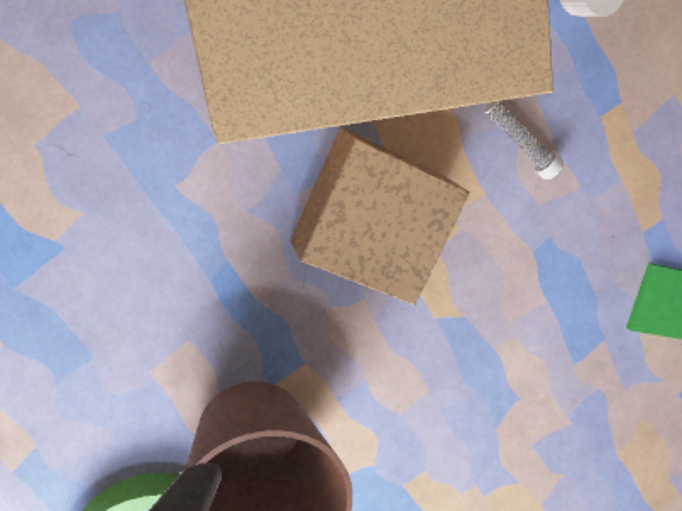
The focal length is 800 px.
Across and up/down, how far is the roll of tape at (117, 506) from where the TCP is pointing? 7.8 in to the left, then 8.3 in down
Across and up/down, how far is the cup from where the TCP is pointing? 4.9 in to the left, then 8.7 in down
Does the hand's line of travel pass the box at (378, 217) at a distance of 1.5 in or less? nope
The spot at (190, 122): left or right of the hand? left
how much left or right till im lined up with the spot at (344, 212) 2.9 in to the left
What's the along-axis gap between the gripper tips and the box at (378, 217)? 10.5 in
If the gripper moves 4 in in the direction it points, is it still short of the roll of tape, or not? yep
What's the range from the camera to the bolt? 17.4 in
